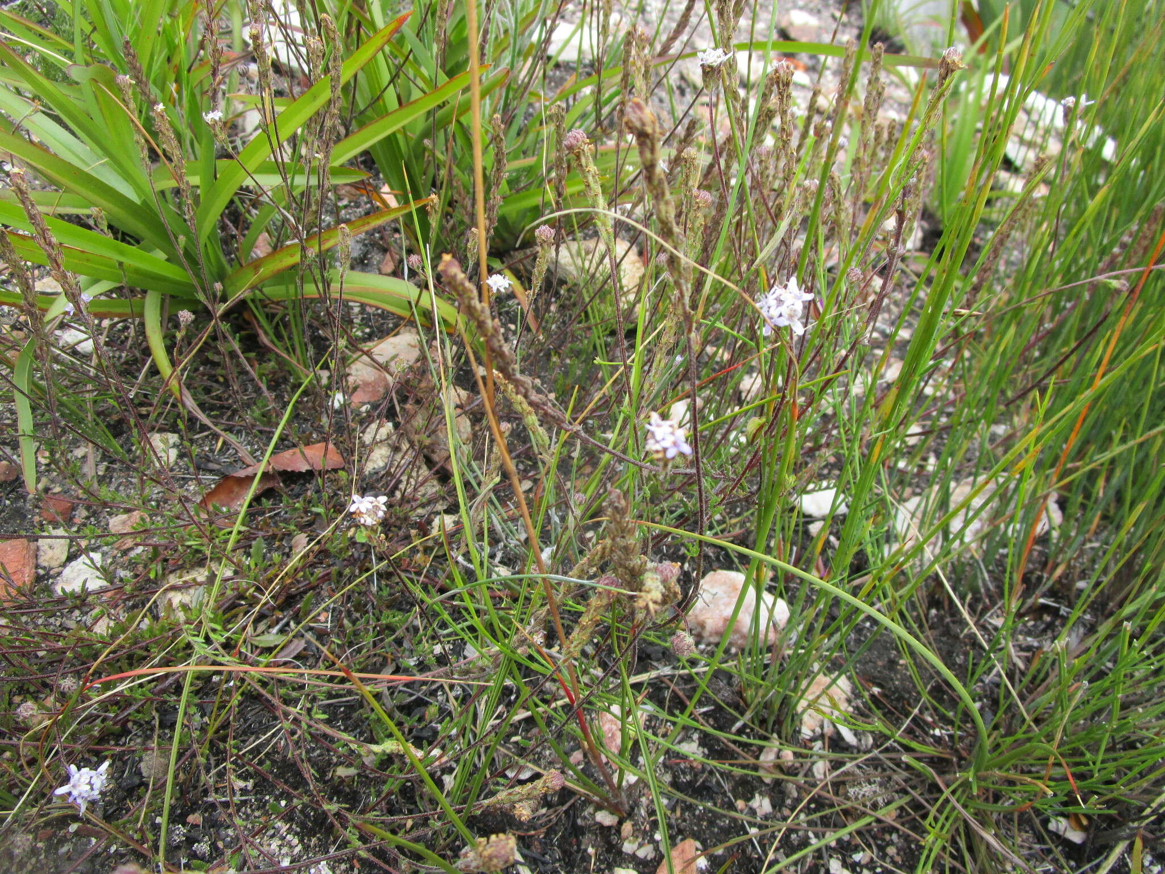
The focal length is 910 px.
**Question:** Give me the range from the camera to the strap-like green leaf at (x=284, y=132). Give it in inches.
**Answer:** 20.2

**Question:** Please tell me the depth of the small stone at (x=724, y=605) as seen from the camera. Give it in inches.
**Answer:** 21.2

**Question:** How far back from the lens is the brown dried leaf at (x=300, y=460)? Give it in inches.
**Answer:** 21.8

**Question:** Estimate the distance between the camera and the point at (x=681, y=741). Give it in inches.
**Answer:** 19.6

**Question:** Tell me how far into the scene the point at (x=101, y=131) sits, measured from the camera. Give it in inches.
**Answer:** 20.7

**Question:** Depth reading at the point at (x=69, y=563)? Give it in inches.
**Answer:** 20.2

